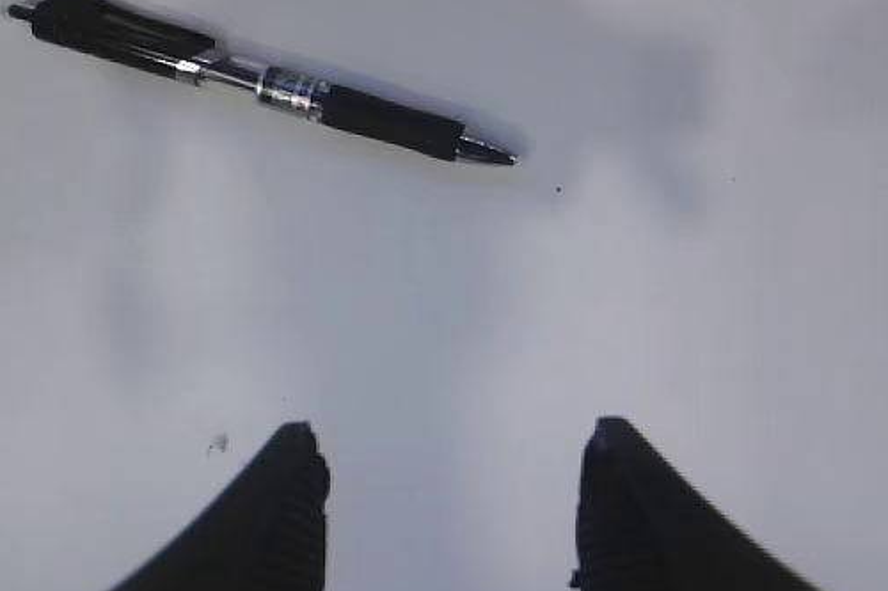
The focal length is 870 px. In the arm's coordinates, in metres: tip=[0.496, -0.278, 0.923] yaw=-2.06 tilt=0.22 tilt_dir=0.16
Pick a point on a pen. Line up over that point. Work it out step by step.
Pen: at (86, 22)
Spot straight below the gripper: (499, 240)
Offset right in the picture ≈ -0.115 m
Offset up in the picture ≈ 0.059 m
Picture right, in the arm's axes = (cos(yaw), sin(yaw)) = (cos(-2.06), sin(-2.06)) = (-0.470, -0.883)
Picture up, in the arm's axes = (-sin(yaw), cos(yaw)) = (0.883, -0.470)
Move = offset right · picture right + offset up · picture up = -0.115 · (-0.470, -0.883) + 0.059 · (0.883, -0.470) = (0.106, 0.074) m
New position = tip + move = (0.496, -0.278) + (0.106, 0.074) = (0.602, -0.204) m
Length of the move = √(0.106² + 0.074²) = 0.129 m
Lined up before the move (within 0.02 m)? 0.129 ≥ 0.02, so no
